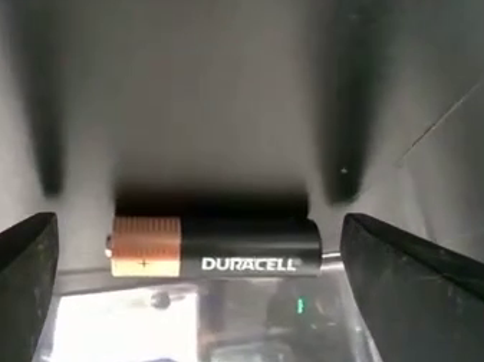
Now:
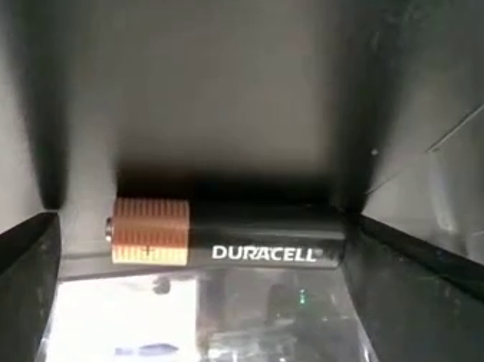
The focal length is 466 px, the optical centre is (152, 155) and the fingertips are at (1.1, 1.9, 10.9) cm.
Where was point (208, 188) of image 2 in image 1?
[199, 208]
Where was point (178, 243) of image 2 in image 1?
[171, 256]
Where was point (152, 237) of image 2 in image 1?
[148, 251]
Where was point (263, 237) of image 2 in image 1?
[249, 249]
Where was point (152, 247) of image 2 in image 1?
[148, 261]
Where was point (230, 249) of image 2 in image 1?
[218, 260]
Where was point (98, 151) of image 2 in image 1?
[96, 172]
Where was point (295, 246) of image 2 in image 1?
[277, 256]
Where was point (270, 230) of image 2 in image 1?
[255, 242]
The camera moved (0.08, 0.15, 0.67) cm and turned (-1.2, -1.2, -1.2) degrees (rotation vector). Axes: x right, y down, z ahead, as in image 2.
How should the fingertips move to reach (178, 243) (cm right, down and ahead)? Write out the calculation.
Same point in image 1: (171, 256)
Lens distortion: small
Without the rotation = (171, 256) rotated by (1.2, 1.2, 1.2) degrees = (179, 246)
Disparity in y = 246 − 243 = 3 px, too small to triangulate
Depth by eye ≈ 9.9 cm
Right of the camera = (x − centre x) × depth ÷ focal length = (178 − 152) × 9.9 ÷ 466 = 0.6 cm
Down from the camera = (y − centre y) × depth ÷ focal length = (243 − 155) × 9.9 ÷ 466 = 1.9 cm
From the fingertips = (right, down, depth) − fingertips = (0.6, 1.9, 9.9) − (1.1, 1.9, 10.9) = (-0.5, 0.0, -1.0) cm
Would the fingertips close on that exact spot? yes
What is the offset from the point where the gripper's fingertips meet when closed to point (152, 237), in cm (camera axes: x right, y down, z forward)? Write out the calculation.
Same point in image 1: (148, 251)
Lens distortion: small
Without the rotation = (148, 251) rotated by (1.2, 1.2, 1.2) degrees = (156, 241)
Disparity in x = 156 − 152 = 4 px, too small to triangulate
Depth by eye ≈ 9.9 cm
Right of the camera = (x − centre x) × depth ÷ focal length = (152 − 152) × 9.9 ÷ 466 = 0.0 cm
Down from the camera = (y − centre y) × depth ÷ focal length = (237 − 155) × 9.9 ÷ 466 = 1.7 cm
From the fingertips = (right, down, depth) − fingertips = (0.0, 1.7, 9.9) − (1.1, 1.9, 10.9) = (-1.1, -0.2, -1.0) cm
Would the fingertips close on that exact spot? yes
